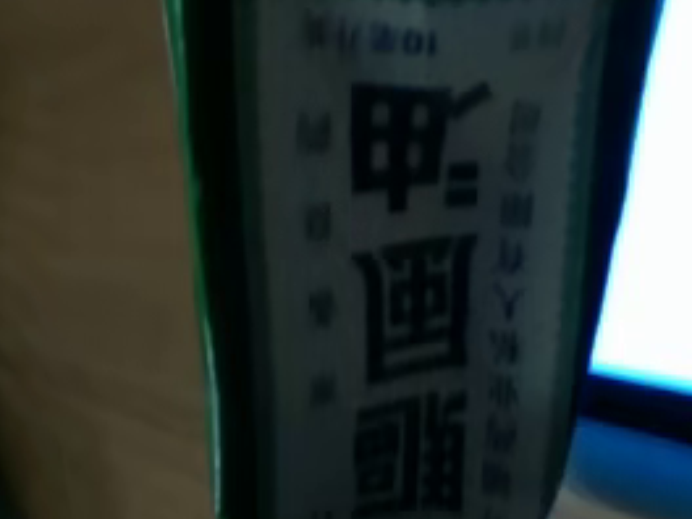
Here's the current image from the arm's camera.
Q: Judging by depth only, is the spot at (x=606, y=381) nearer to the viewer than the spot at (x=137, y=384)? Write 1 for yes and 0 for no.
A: 1
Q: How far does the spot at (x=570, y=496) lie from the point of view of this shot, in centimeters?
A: 17.5 cm
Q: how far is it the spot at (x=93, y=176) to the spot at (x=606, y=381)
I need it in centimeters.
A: 30.3 cm
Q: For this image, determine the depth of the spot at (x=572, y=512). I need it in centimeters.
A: 17.5 cm
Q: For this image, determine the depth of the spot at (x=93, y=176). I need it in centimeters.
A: 40.8 cm
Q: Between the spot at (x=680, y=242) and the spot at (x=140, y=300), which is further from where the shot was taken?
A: the spot at (x=140, y=300)
